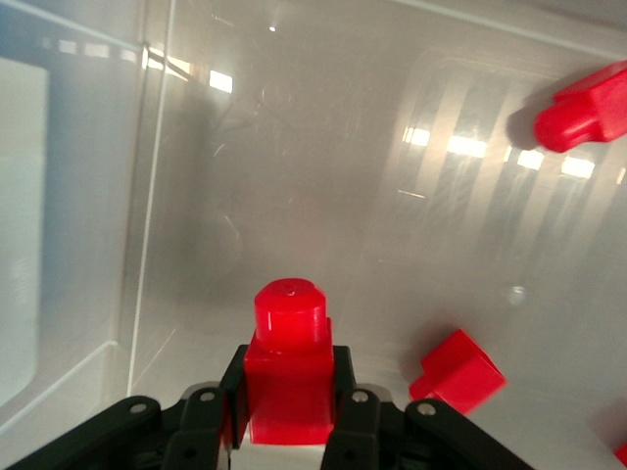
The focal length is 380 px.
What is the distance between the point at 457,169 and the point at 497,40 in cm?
7.3

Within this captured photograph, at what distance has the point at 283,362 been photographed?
5.15 inches

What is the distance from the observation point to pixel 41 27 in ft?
0.664

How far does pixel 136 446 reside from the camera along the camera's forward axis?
10.3 cm

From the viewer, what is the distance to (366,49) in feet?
0.694

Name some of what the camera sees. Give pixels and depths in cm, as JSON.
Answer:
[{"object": "red block", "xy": [289, 329], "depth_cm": 13.1}]

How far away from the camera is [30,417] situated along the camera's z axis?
0.275 metres

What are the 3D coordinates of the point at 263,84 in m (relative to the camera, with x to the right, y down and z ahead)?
(-0.030, -0.088, 0.216)

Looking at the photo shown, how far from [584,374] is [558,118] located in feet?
0.605

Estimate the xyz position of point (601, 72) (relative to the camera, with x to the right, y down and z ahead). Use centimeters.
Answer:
(15.8, -9.2, 20.9)

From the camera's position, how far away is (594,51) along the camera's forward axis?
213 mm

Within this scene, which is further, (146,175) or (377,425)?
(146,175)

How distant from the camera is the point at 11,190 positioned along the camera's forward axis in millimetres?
159

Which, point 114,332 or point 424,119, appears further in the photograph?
point 114,332

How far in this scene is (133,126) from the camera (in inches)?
8.70

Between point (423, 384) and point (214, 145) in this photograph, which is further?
point (423, 384)

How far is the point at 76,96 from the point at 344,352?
0.676 feet

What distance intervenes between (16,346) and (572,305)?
1.079 ft
